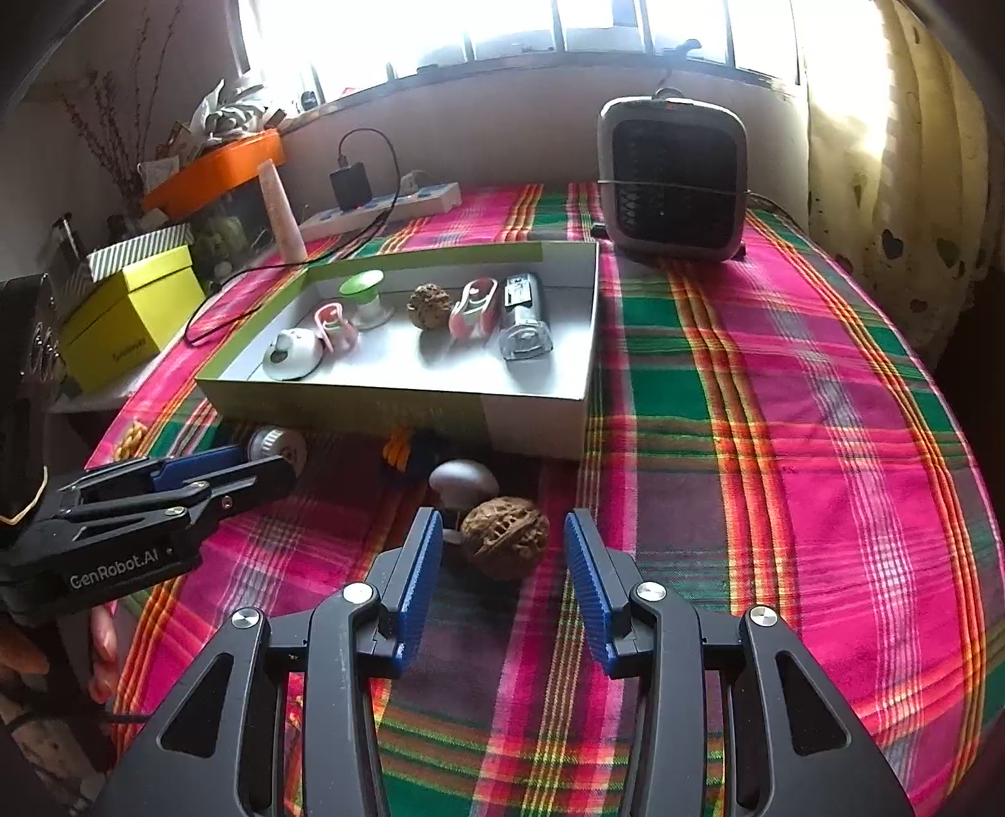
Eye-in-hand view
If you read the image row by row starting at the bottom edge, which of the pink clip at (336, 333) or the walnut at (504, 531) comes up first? the walnut
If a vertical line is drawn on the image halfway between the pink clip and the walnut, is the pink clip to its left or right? left
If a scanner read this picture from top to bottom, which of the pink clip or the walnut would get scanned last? the walnut
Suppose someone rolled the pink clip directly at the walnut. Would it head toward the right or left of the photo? right
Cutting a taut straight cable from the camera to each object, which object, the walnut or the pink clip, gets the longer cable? the pink clip
